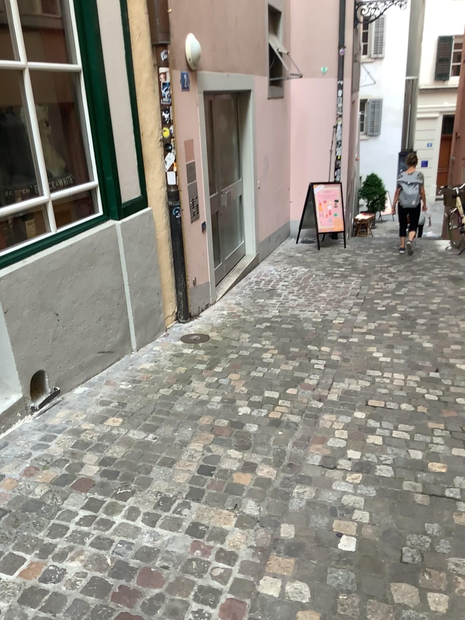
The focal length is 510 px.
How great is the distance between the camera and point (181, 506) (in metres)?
2.33

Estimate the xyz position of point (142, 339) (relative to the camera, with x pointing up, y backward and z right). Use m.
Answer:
(-0.30, -4.34, -0.75)

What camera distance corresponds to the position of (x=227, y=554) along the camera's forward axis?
2.05 m

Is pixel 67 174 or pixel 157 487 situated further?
pixel 67 174

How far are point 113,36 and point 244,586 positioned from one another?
11.6 ft

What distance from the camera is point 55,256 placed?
3139mm

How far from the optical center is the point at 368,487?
248cm

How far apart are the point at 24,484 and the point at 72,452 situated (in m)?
0.31

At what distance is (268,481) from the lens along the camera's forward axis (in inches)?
99.2

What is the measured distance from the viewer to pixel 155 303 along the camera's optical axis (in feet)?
14.7

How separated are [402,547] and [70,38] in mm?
3451

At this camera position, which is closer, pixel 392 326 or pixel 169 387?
pixel 169 387

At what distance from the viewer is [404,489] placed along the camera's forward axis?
8.06 feet

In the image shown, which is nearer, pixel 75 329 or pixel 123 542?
pixel 123 542

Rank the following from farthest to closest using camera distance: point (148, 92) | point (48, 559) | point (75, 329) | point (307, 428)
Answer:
point (148, 92) > point (75, 329) > point (307, 428) > point (48, 559)

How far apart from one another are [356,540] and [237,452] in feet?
2.68

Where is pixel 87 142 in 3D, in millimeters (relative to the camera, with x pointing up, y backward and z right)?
(1099, -3520, -989)

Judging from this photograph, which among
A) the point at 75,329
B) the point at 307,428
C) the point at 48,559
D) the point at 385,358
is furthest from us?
the point at 385,358

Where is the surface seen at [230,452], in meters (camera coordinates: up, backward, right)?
(-0.81, -2.76, -0.01)

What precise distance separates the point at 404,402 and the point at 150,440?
168 centimetres

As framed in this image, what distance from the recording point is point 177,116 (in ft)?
14.6

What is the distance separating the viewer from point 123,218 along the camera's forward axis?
154 inches

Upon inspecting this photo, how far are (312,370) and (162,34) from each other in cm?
287
